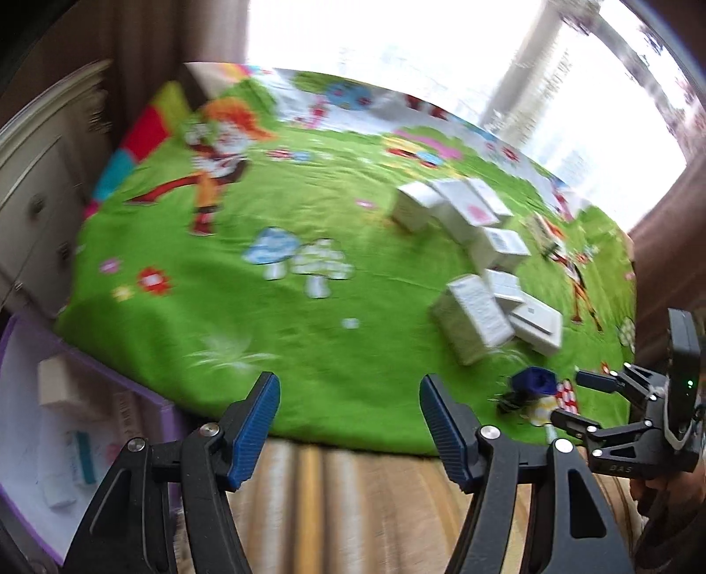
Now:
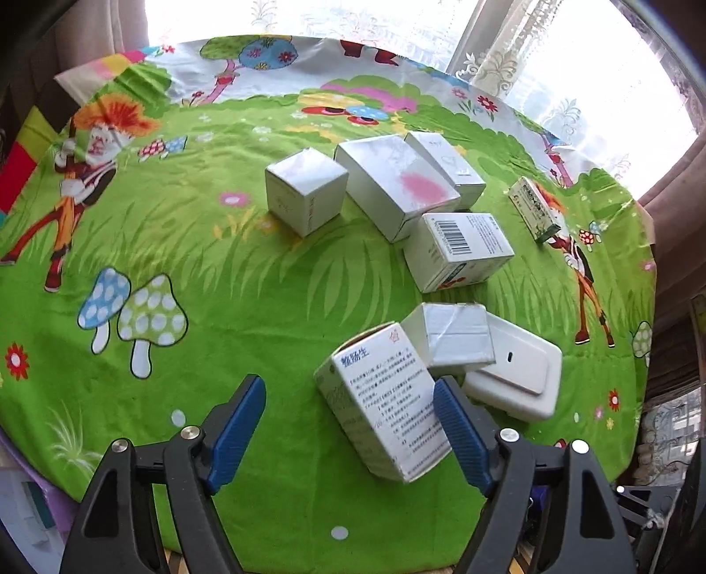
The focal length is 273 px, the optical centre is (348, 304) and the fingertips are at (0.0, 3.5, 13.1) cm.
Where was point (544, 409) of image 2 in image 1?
[554, 342]
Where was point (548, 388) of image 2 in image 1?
[555, 332]
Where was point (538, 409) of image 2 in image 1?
[550, 342]
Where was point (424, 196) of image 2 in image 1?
[480, 218]
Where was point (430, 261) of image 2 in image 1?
[487, 252]
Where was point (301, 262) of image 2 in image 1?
[414, 246]
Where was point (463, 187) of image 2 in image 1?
[500, 216]
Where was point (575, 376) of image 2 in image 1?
[572, 341]
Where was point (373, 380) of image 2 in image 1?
[472, 298]
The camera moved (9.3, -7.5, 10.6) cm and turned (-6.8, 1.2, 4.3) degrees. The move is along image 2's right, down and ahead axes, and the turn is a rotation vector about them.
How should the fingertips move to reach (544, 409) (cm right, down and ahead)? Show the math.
In image 1: (554, 342)
Lens distortion: too large to triangulate
Depth by eye ≈ 14.2 cm
Right of the camera ≈ 13.5 cm
Down from the camera ≈ 7.3 cm
Offset = (right, down, depth) - fingertips = (13.5, 7.3, 14.2) - (0.0, 3.5, 13.1) = (13.5, 3.8, 1.1) cm
Between the fingers? no
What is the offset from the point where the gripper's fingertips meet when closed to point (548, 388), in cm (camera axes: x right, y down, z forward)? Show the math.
In image 1: (555, 332)
Lens distortion: too large to triangulate
Depth by eye ≈ 14.9 cm
Right of the camera ≈ 14.3 cm
Down from the camera ≈ 5.9 cm
Offset = (right, down, depth) - fingertips = (14.3, 5.9, 14.9) - (0.0, 3.5, 13.1) = (14.3, 2.4, 1.8) cm
Between the fingers? no
